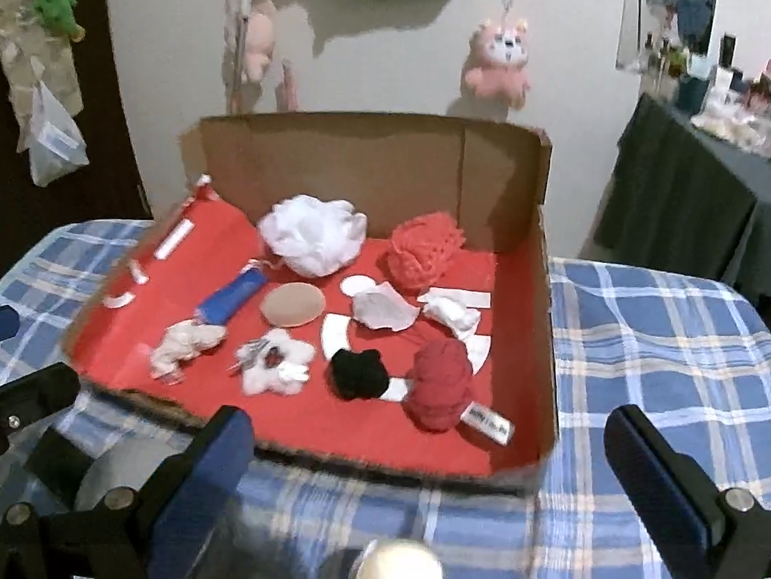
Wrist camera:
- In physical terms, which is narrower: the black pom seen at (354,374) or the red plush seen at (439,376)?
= black pom
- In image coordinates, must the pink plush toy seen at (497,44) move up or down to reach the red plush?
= down
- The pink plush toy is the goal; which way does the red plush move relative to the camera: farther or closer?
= farther
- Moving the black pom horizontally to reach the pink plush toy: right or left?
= right
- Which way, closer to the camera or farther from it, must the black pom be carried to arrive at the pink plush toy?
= farther
